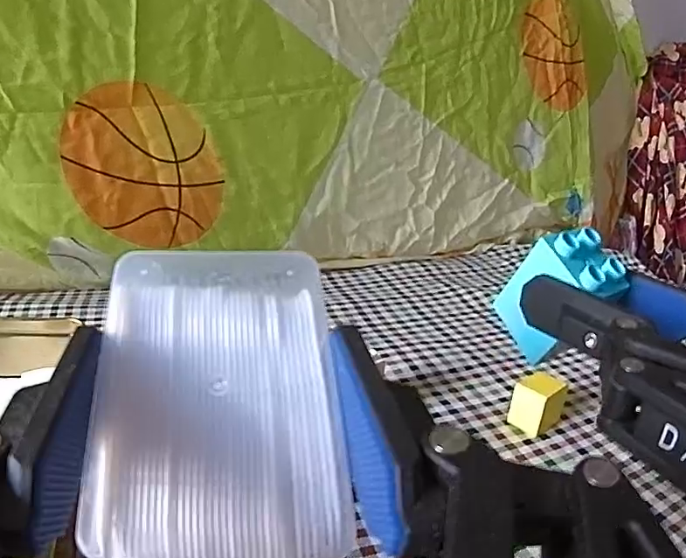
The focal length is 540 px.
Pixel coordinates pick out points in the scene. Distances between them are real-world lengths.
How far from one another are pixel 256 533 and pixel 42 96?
434mm

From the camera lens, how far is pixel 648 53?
779 mm

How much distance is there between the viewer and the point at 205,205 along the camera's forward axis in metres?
0.490

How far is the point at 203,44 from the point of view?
1.451 ft

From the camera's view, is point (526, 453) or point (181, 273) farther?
point (526, 453)

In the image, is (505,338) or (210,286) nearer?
(210,286)

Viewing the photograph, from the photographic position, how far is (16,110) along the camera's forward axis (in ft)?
1.253

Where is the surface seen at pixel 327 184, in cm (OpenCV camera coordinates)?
(-1.5, -9.7, 54.4)

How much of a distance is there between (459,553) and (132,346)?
7.9 cm

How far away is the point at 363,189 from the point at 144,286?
1.523 ft

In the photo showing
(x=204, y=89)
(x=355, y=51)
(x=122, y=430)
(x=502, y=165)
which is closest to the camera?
(x=122, y=430)

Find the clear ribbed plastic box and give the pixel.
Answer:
(214, 417)

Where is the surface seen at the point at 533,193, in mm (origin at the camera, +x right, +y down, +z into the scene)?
(260, -104, 682)

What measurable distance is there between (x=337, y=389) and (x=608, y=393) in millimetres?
67

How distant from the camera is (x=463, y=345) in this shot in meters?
0.436

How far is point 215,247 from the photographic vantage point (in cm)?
50.9

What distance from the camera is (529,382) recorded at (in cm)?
32.0

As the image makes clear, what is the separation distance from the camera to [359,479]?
97 millimetres
